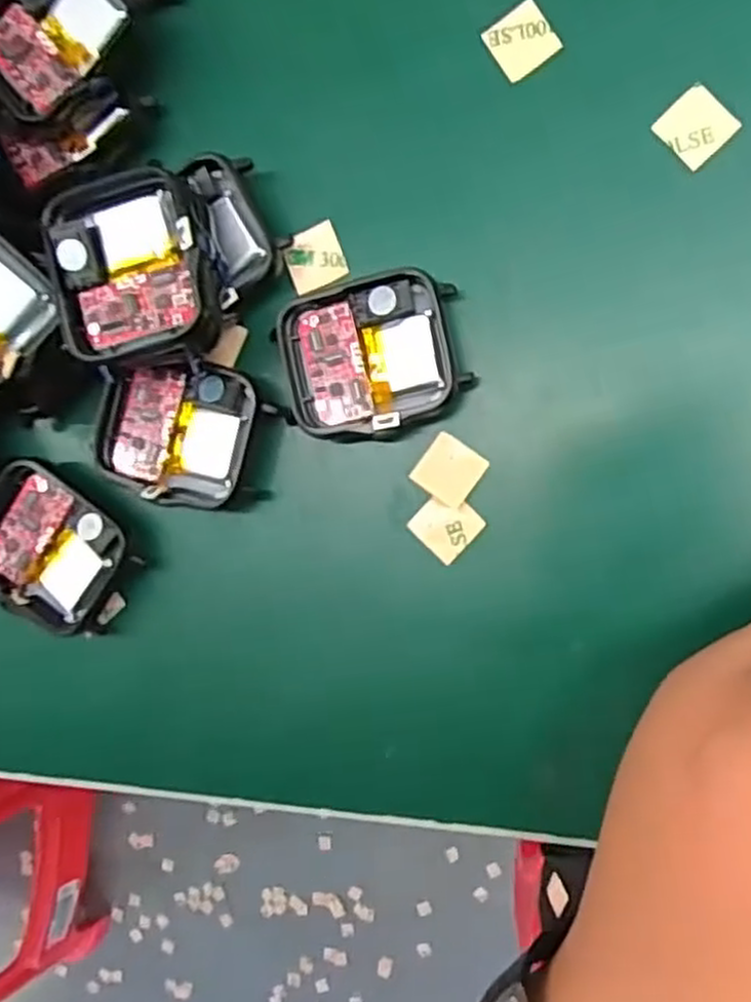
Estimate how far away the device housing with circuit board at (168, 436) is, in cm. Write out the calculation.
Edge pixels: (95, 439), (251, 439)
Physical size: about 4.1 cm
Apparent size = 251 - 95 = 156 px
Focal length: about 780 px
Depth = focal length * physical size / apparent size = 780 * 4.1 / 156 = 20.5 cm
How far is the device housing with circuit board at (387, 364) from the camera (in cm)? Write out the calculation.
Edge pixels: (292, 413), (473, 374)
Physical size: about 4.7 cm
Apparent size = sqrt((473 - 292)^2 + (413 - 374)^2) = 185 px
Depth = focal length * physical size / apparent size = 780 * 4.7 / 185 = 19.8 cm
